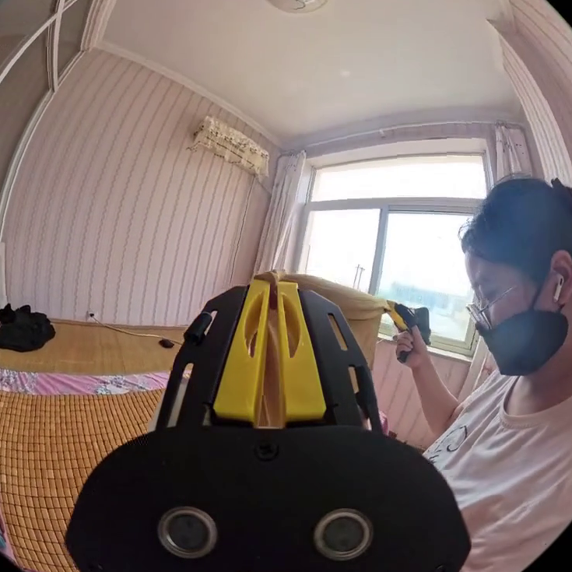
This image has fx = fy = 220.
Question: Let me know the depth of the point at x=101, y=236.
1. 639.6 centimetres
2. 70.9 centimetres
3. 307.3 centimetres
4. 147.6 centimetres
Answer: 4

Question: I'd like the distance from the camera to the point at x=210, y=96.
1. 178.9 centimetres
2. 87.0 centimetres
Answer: 1

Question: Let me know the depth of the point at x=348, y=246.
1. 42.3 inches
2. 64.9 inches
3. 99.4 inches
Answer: 3

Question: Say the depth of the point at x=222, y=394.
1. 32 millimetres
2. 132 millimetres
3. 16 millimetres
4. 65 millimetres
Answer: 4

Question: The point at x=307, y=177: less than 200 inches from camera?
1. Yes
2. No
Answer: 1

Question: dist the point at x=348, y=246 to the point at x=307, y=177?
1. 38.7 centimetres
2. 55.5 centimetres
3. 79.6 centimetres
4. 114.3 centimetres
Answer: 4

